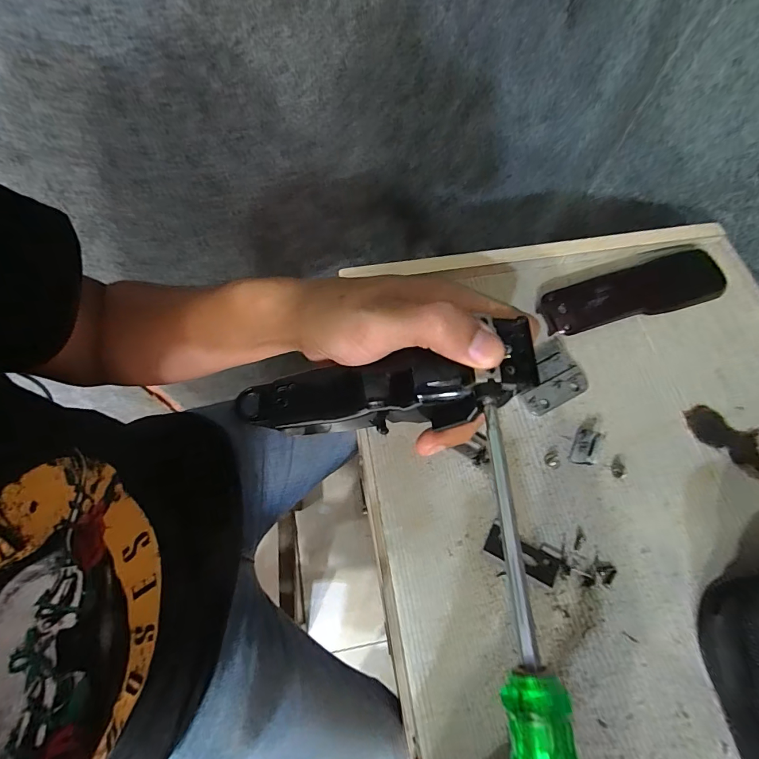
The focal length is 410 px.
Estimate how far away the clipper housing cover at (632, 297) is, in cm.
28.6
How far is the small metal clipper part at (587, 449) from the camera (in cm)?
24.4
